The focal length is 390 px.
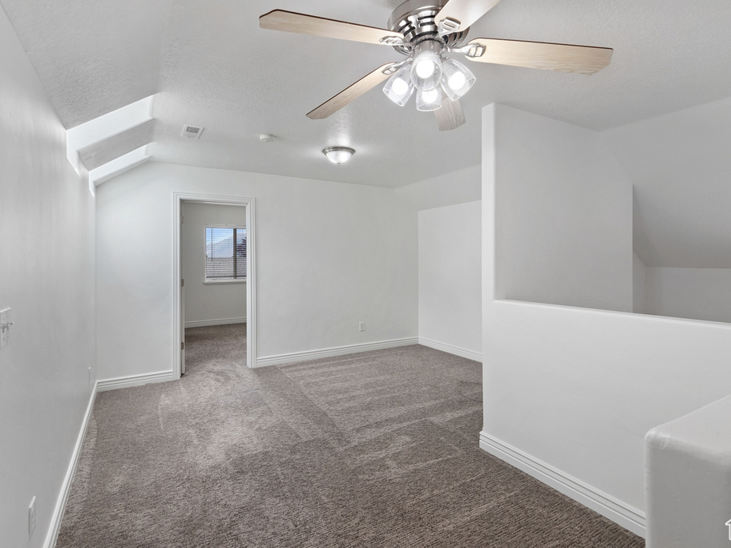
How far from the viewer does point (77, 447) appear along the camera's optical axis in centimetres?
240

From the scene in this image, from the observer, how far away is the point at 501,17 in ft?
5.34

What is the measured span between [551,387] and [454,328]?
9.51ft

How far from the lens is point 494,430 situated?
8.28ft

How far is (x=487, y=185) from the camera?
254 centimetres

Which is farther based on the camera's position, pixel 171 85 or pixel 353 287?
pixel 353 287

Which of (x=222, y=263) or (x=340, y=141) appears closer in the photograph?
(x=340, y=141)

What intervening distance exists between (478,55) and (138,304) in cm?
375

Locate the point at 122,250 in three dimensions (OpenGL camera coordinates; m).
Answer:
(-2.40, 0.23, -3.71)

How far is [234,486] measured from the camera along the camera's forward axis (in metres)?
2.12

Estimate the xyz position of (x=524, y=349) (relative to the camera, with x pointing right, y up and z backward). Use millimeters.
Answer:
(939, -449, -2332)

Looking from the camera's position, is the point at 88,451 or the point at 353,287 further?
the point at 353,287

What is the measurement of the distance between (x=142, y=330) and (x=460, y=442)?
3192 millimetres

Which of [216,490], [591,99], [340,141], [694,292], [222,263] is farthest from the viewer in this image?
[222,263]

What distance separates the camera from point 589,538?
1.77m

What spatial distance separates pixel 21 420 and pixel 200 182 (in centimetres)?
322

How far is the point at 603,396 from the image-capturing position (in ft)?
6.38

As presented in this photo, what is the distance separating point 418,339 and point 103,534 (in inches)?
174

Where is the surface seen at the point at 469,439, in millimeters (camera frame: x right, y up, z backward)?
(711, -1142, -2698)

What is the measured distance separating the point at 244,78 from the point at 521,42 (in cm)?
144

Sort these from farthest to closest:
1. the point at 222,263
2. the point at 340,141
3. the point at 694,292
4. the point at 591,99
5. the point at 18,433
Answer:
the point at 222,263, the point at 694,292, the point at 340,141, the point at 591,99, the point at 18,433

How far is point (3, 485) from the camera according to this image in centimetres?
112

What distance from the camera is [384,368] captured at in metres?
4.38
